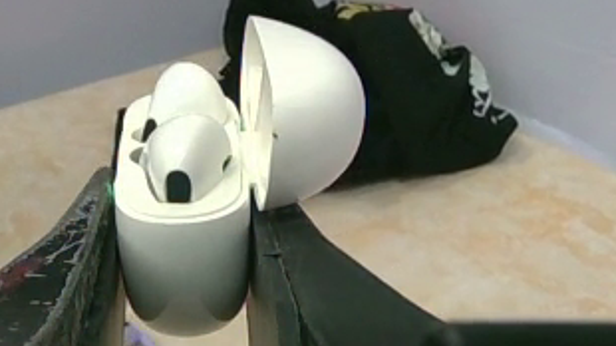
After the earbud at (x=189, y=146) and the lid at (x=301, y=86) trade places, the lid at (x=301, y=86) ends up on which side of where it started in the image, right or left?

left

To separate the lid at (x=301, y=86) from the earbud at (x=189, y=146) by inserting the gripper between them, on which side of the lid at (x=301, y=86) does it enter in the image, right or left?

left

